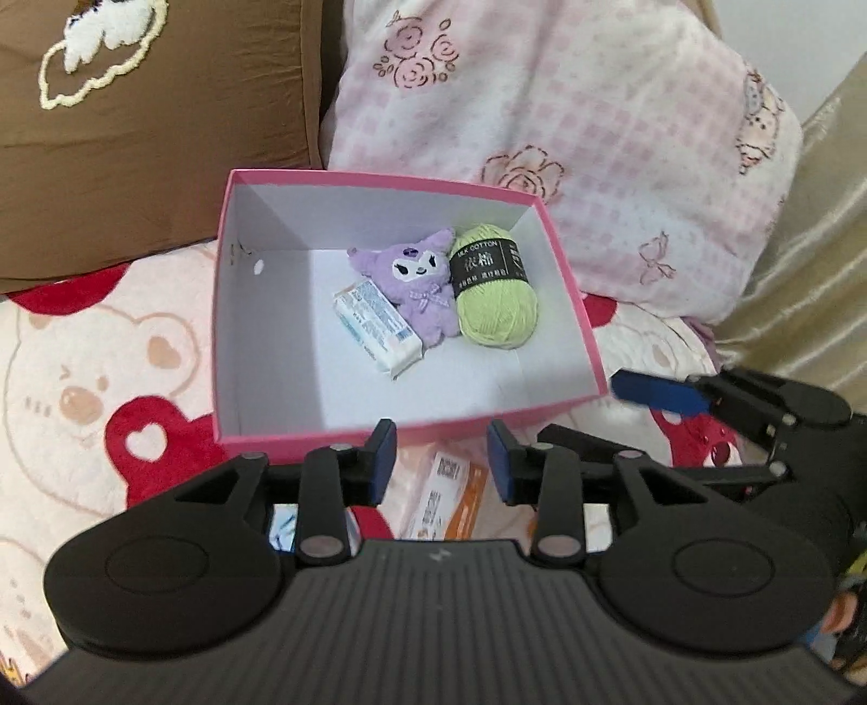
Operator: Is the pink checked pillow at column 596, row 136 neither left of the centre nor in the exact middle of the photo?
A. yes
B. no
Robot: A. yes
Operator: If this photo were printed and then turned round through a half circle, which side would the pink checked pillow at column 596, row 136 be on, left or right?
A. right
B. left
Robot: B. left
Operator: If the items were numbered upward starting from the bottom of the picture, which of the orange-and-white packet at column 450, row 499 or the green yarn ball gets the smaller number?
A. the green yarn ball
B. the orange-and-white packet
Robot: B. the orange-and-white packet
